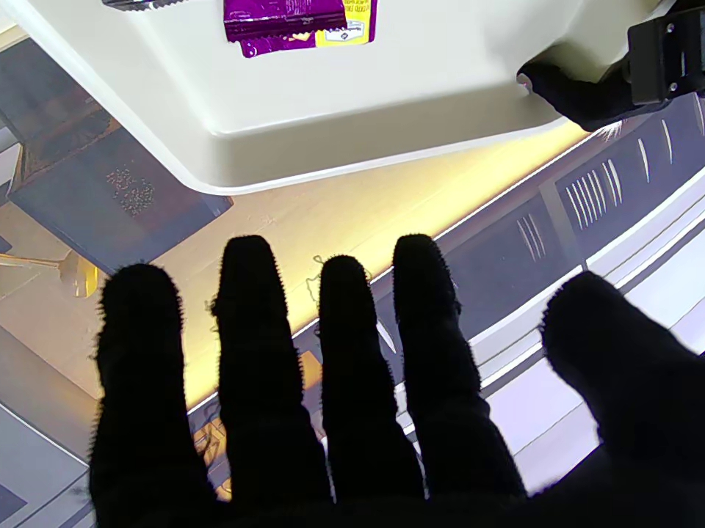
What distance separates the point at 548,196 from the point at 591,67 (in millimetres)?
389

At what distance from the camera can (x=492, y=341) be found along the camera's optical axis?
66.4cm

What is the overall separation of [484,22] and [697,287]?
0.85m

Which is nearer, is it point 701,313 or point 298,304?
point 298,304

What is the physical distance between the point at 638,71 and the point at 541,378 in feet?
1.78

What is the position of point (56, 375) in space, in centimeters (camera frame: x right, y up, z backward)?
(-36.2, -13.8, -50.5)

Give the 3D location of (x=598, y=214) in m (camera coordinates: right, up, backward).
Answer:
(0.437, 0.088, -0.689)

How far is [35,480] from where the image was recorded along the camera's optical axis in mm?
532

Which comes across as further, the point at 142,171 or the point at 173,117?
the point at 142,171

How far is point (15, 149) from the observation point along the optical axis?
1.432 feet

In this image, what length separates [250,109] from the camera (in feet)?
1.02

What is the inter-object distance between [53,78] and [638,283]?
3.143 feet

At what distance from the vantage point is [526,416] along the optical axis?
648 mm

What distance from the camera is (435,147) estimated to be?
0.33m

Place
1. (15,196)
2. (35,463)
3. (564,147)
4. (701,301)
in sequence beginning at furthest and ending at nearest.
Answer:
(701,301)
(564,147)
(35,463)
(15,196)

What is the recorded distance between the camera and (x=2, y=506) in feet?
1.74

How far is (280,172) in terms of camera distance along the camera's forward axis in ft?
1.05

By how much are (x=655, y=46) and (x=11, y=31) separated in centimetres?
55.2

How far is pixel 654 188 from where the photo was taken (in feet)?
2.34

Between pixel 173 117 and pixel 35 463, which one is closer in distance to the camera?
pixel 173 117

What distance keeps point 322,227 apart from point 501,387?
14.87 inches

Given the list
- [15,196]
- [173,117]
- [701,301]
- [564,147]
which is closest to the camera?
[173,117]

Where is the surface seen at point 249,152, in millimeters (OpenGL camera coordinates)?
(-82, 89, -324)
